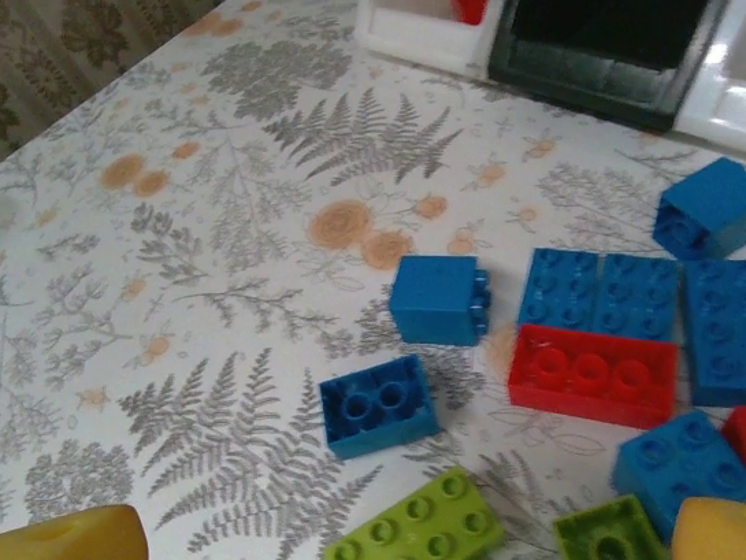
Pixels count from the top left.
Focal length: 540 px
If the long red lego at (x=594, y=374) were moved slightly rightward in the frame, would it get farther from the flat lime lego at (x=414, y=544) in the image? yes
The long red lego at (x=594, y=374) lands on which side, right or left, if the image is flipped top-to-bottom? right
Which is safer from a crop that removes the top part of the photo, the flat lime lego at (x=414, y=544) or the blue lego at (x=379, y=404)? the flat lime lego
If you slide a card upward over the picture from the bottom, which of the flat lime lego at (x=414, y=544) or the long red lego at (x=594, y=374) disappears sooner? the flat lime lego
